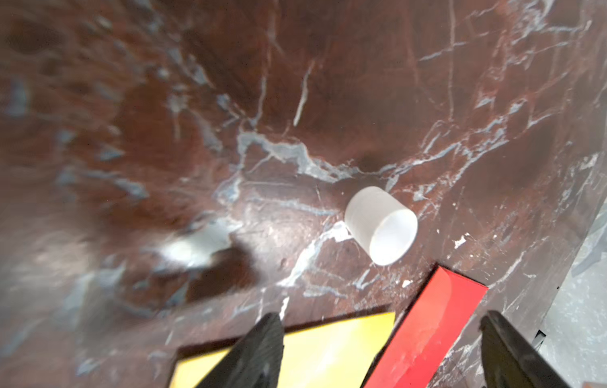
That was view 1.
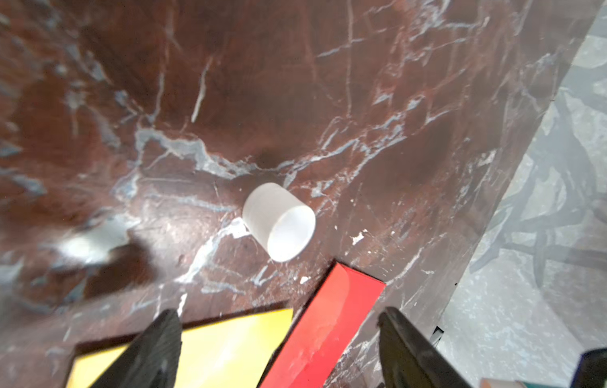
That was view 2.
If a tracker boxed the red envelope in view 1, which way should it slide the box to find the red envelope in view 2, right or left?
left
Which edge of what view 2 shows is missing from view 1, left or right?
right
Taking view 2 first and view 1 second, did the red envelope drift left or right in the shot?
right
